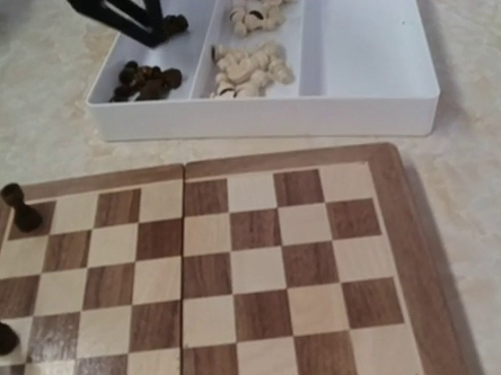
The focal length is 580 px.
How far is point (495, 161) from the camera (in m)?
0.406
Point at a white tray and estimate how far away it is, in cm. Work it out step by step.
Position in the image: (357, 47)
Opposite edges: (102, 68), (432, 62)
Apparent size = √((432 − 102)² + (68 − 62)²) = 330 px
Actual size ≈ 26.8 cm
Distance from the camera = focal length × actual size / apparent size = 580 × 26.8 / 330 = 47.1 cm
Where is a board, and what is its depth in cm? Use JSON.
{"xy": [236, 363], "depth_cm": 29.0}
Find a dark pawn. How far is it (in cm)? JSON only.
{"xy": [0, 338], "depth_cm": 29.3}
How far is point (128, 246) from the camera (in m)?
0.341
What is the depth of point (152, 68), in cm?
47.5
